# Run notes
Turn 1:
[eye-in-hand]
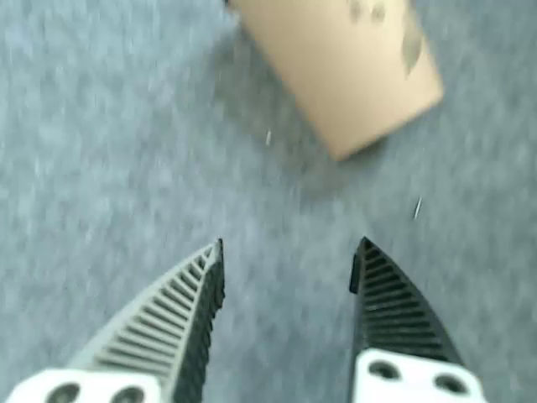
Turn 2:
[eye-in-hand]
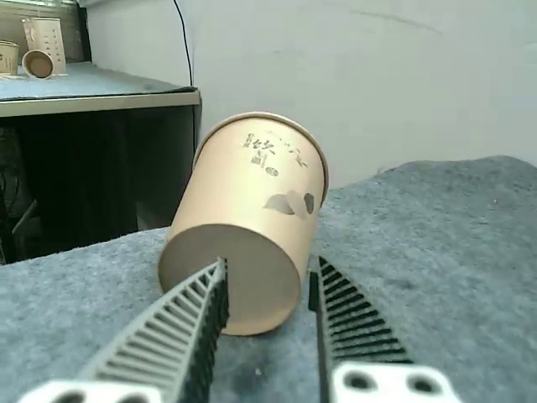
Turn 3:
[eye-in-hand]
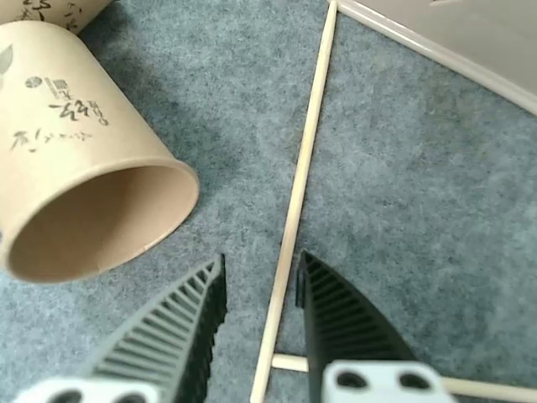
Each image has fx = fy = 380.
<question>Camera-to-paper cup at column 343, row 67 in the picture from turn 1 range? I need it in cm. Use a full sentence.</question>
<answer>From the look of it, the paper cup at column 343, row 67 in the picture from turn 1 is 14.1 cm from the camera.</answer>
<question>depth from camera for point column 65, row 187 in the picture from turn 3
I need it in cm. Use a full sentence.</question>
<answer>Seen from the camera, point column 65, row 187 in the picture from turn 3 lies at a depth of 9.9 cm.</answer>
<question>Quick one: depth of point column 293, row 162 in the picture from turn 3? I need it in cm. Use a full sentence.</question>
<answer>The estimated depth of point column 293, row 162 in the picture from turn 3 from the camera is 15.5 cm.</answer>
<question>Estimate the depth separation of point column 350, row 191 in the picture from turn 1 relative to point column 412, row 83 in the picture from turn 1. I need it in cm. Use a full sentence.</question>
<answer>How much farther point column 350, row 191 in the picture from turn 1 is than point column 412, row 83 in the picture from turn 1 from the camera: 4.2 cm.</answer>
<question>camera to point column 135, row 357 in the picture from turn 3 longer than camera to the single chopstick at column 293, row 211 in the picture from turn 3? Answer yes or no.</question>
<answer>no</answer>
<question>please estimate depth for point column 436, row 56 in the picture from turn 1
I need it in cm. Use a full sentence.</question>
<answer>The camera is separated from point column 436, row 56 in the picture from turn 1 by 20.3 cm.</answer>
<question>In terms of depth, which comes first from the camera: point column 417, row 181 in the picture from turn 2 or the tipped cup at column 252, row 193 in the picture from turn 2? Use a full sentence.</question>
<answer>Depth-wise, of point column 417, row 181 in the picture from turn 2 and the tipped cup at column 252, row 193 in the picture from turn 2, the nearer is the tipped cup at column 252, row 193 in the picture from turn 2.</answer>
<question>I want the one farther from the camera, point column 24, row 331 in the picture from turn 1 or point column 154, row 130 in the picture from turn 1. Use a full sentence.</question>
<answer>Of point column 24, row 331 in the picture from turn 1 and point column 154, row 130 in the picture from turn 1, the one farther from the camera is point column 154, row 130 in the picture from turn 1.</answer>
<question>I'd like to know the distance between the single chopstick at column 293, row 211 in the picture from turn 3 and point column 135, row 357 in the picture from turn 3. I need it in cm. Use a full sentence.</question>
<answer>Point column 135, row 357 in the picture from turn 3 lies at a distance from the single chopstick at column 293, row 211 in the picture from turn 3 of about 8.5 cm.</answer>
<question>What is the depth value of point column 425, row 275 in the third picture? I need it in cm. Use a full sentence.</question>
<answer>The estimated depth of point column 425, row 275 in the third picture from the camera is 14.9 cm.</answer>
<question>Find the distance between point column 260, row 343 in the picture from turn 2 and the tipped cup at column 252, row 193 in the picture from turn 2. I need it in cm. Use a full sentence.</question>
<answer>The distance separating point column 260, row 343 in the picture from turn 2 and the tipped cup at column 252, row 193 in the picture from turn 2 is roughly 5.5 cm.</answer>
